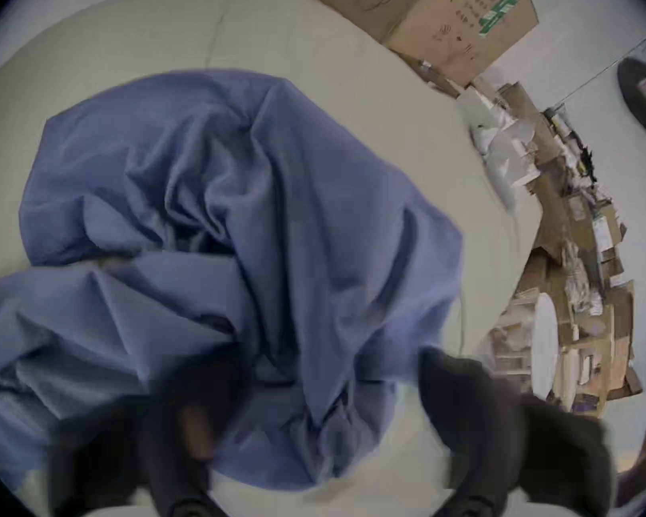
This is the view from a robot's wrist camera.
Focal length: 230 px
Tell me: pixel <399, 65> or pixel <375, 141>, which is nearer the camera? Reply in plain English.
Pixel <375, 141> is in front.
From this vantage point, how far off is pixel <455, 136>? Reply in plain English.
The depth is 33.6 cm.
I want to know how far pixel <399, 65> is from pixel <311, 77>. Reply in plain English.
Roughly 31.5 cm.
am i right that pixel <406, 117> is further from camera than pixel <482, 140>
No.
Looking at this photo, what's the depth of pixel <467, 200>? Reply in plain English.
Its depth is about 27.1 cm.
